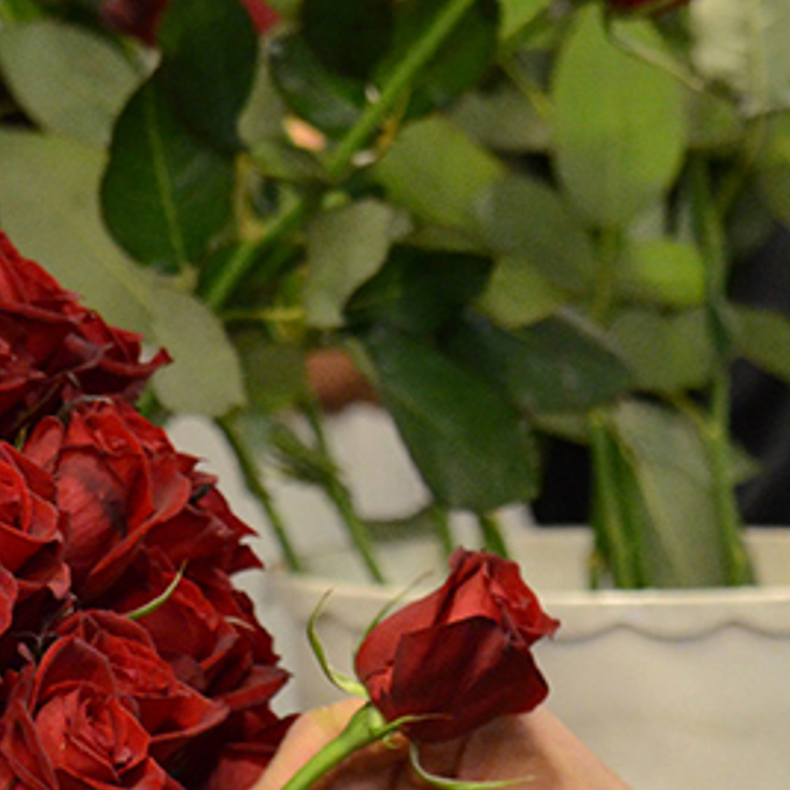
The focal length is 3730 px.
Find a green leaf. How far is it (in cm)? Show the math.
Location: (614, 122)
Opposite edges: (596, 4), (626, 222)
Size in the image = sqrt((626 - 596)^2 + (222 - 4)^2) = 220 px
Actual size ≈ 7.0 cm
Distance = focal length * actual size / size in the image = 3730 * 7.0 / 220 = 118.7 cm
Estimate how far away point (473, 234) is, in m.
1.17
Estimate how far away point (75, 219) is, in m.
1.14
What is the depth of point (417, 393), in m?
1.17
